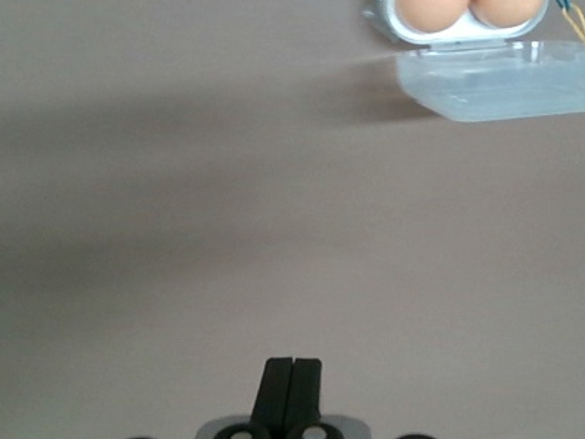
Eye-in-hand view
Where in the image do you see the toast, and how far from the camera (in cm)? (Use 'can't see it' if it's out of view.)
can't see it
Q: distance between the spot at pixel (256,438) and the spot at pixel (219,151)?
They're about 27.7 cm apart.
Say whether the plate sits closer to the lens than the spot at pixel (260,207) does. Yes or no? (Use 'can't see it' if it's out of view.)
can't see it
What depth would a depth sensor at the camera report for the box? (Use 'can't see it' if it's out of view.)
Looks like 30.9 cm.
